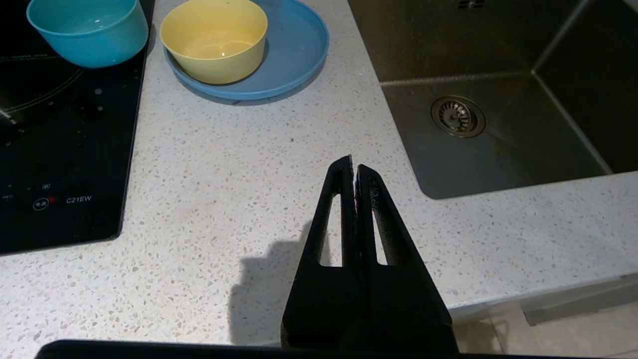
the spot at pixel (630, 186) distance from viewpoint:
33.5 centimetres
further back: the spot at pixel (510, 32) or the spot at pixel (319, 35):
The spot at pixel (510, 32)
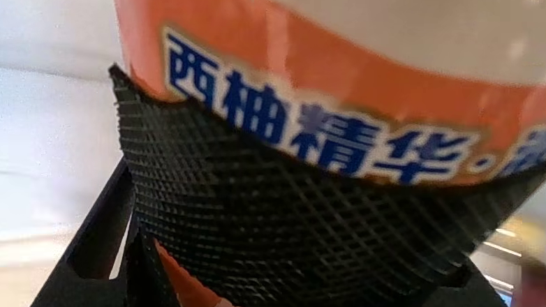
the spot at pixel (98, 140) distance from viewpoint:
40.0 centimetres
further back: the spot at pixel (26, 47) or the spot at pixel (535, 211):
The spot at pixel (535, 211)
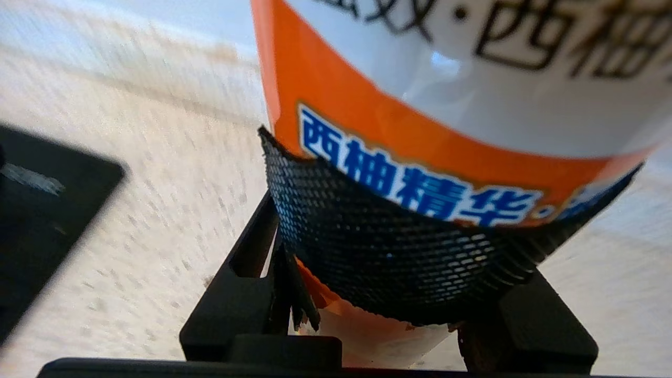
the spot at pixel (87, 280) distance from viewpoint:
15.6 centimetres
